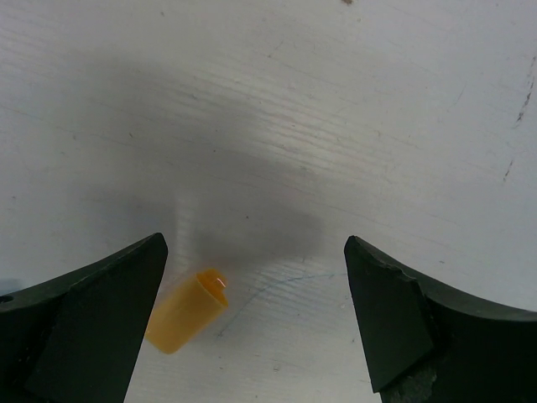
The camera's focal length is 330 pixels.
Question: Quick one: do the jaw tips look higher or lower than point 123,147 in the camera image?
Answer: Lower.

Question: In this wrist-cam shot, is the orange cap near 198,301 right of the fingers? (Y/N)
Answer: N.

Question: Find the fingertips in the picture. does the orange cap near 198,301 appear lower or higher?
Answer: Lower.

